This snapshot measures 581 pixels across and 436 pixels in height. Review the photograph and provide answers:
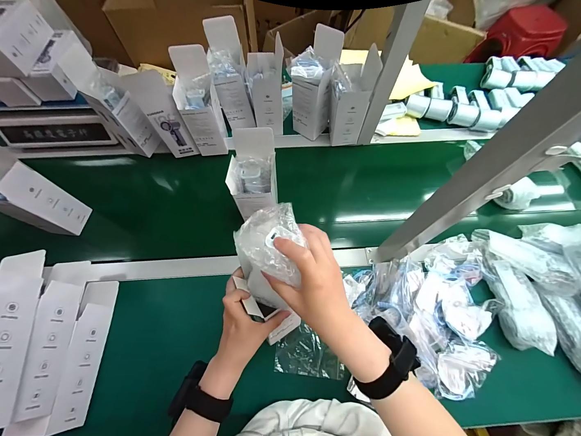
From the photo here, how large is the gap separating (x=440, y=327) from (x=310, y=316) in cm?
35.2

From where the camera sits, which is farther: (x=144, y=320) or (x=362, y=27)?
(x=362, y=27)

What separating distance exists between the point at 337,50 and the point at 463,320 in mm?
607

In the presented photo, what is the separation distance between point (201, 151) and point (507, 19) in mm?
1970

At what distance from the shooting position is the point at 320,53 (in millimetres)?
552

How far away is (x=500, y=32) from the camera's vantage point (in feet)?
4.96

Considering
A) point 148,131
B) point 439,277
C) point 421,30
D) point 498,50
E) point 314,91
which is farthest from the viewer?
point 498,50

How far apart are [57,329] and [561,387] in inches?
36.83

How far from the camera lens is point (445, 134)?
679mm

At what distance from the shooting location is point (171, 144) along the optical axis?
2.069 ft

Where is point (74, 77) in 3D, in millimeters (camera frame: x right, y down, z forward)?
(-423, -276, 489)

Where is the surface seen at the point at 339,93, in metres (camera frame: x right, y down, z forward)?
(0.107, -0.275, 0.552)

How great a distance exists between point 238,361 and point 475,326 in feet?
1.47

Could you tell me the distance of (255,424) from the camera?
0.39m

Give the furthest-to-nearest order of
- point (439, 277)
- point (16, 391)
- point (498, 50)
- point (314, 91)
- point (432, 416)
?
point (498, 50) → point (314, 91) → point (439, 277) → point (16, 391) → point (432, 416)

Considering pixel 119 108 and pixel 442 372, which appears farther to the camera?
pixel 119 108

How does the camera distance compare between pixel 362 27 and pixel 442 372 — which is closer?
pixel 442 372

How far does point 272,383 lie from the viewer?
1.523 ft

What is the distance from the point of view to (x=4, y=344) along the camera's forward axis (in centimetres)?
33.5

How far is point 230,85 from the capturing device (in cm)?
58.9

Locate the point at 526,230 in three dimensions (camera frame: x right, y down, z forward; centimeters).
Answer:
(54.7, 3.0, 57.9)

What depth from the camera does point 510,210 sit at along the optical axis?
0.63 metres

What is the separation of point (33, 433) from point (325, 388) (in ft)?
1.49
